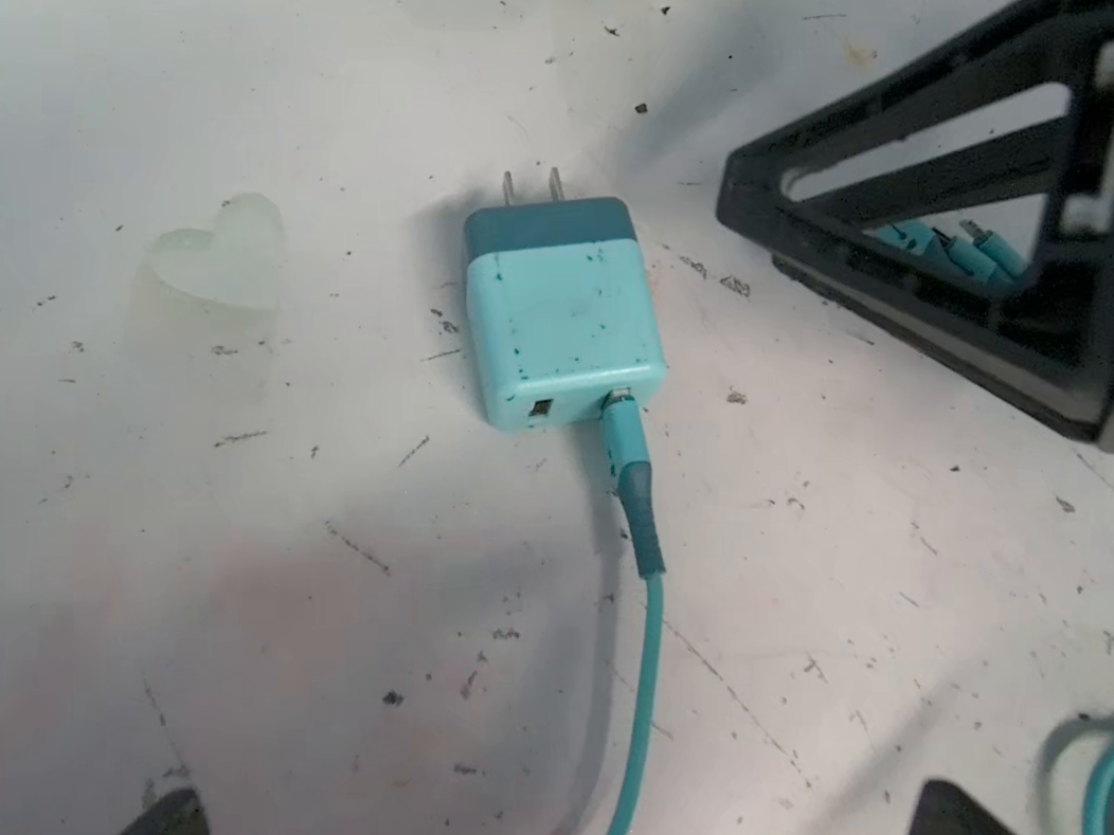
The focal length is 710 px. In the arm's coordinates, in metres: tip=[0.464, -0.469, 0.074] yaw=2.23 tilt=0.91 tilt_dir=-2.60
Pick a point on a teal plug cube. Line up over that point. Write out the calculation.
Teal plug cube: pixel (563, 326)
Going straight down, the gripper lands at: (506, 798)
Offset right in the picture ≈ 0.009 m
Offset up in the picture ≈ 0.088 m
Picture right, in the arm's axes = (cos(yaw), sin(yaw)) = (cos(2.23), sin(2.23)) = (-0.612, 0.790)
Picture up, in the arm's axes = (-sin(yaw), cos(yaw)) = (-0.790, -0.612)
Move = offset right × picture right + offset up × picture up = 0.009 × (-0.612, 0.790) + 0.088 × (-0.790, -0.612) = (-0.075, -0.047) m
New position = tip + move = (0.464, -0.469) + (-0.075, -0.047) = (0.389, -0.516) m
Length of the move = √((-0.075)² + (-0.047)²) = 0.089 m
Already lined up (within 0.02 m)? 0.089 ≥ 0.02, so no
